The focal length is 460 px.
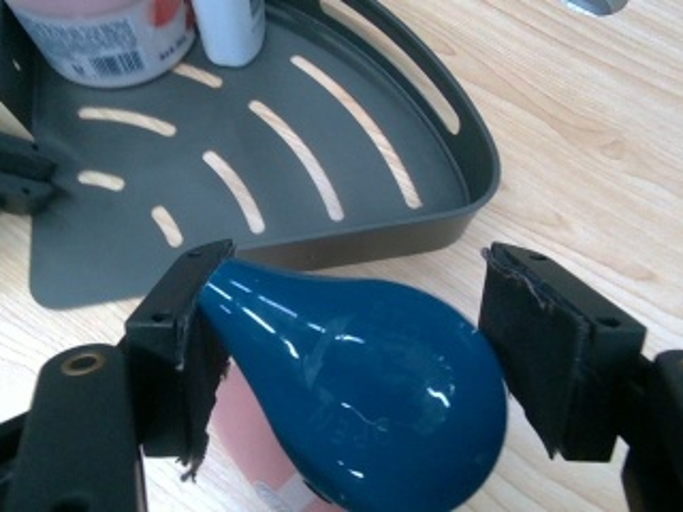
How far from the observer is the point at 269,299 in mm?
81

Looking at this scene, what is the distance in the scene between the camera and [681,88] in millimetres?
286

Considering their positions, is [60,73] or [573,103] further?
[573,103]

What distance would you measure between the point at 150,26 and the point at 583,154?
0.240m

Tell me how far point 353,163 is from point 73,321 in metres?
0.159

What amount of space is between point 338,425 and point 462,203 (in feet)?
0.615

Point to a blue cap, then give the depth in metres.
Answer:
(229, 28), 0.240 metres

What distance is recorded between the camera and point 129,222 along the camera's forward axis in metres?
0.226

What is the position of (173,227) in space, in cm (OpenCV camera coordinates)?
(-8.4, -1.4, 22.7)

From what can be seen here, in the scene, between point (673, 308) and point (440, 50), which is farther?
point (440, 50)

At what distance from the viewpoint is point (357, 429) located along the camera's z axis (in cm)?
7.4

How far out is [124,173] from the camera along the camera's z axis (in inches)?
9.27

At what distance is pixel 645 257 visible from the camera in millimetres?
245

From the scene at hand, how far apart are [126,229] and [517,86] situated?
23.3 cm

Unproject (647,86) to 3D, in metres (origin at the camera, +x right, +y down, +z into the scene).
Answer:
(0.181, -0.100, 0.284)

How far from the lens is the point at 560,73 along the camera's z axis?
0.283 meters

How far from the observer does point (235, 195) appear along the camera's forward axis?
236 millimetres

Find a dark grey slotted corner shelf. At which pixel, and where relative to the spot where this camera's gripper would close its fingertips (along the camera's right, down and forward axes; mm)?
[331, 214], offset (-7, -30, 124)

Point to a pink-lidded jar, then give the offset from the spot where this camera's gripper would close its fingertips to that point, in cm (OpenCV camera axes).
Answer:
(97,35), offset (-12.0, -11.5, 10.3)

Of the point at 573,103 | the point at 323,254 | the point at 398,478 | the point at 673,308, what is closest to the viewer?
the point at 398,478
